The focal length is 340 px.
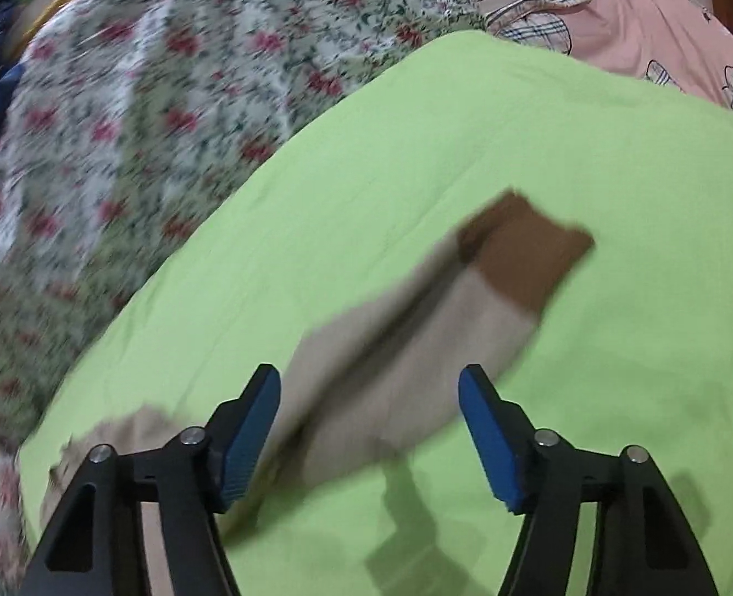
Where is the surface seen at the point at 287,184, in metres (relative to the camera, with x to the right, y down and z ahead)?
(-0.082, -0.117, 0.329)

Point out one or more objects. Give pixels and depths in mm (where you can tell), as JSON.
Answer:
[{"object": "pink patterned cloth", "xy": [673, 47]}, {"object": "brown cuff", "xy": [526, 249], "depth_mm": 183}]

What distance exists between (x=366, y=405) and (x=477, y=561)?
4.14 inches

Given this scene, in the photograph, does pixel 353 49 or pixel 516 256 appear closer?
pixel 516 256

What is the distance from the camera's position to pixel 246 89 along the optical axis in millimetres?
336

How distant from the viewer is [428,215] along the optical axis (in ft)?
0.760

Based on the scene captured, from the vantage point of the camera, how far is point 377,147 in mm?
288

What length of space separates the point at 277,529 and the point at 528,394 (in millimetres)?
175

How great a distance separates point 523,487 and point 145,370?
397mm

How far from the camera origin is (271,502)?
0.188 meters

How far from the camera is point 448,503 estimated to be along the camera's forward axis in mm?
146

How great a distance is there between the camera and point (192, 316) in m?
0.319

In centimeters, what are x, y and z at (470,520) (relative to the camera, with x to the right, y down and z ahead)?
(5.1, 11.1, 13.6)

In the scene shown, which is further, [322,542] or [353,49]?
[353,49]

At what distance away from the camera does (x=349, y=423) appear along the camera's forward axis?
0.566 ft

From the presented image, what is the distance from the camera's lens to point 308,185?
1.022ft

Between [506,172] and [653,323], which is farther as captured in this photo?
[506,172]

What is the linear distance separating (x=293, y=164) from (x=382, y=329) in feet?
0.799
